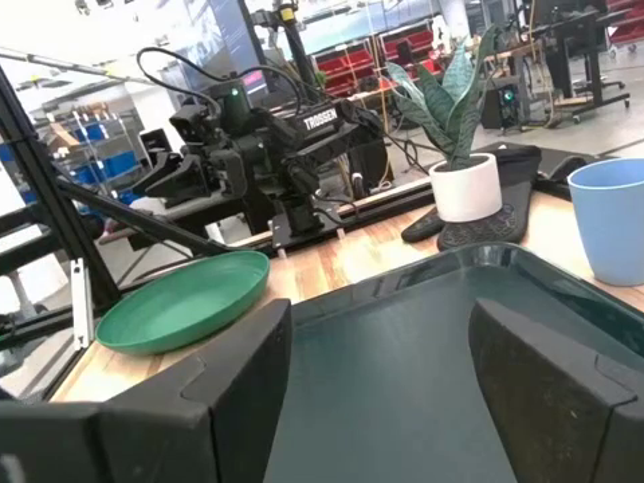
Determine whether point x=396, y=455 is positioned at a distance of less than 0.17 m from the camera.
no
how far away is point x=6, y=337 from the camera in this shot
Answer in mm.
882 mm
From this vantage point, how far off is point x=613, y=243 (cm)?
39 cm
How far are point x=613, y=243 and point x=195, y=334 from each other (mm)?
497 mm
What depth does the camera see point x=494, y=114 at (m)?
5.13 m
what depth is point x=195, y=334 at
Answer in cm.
59 cm
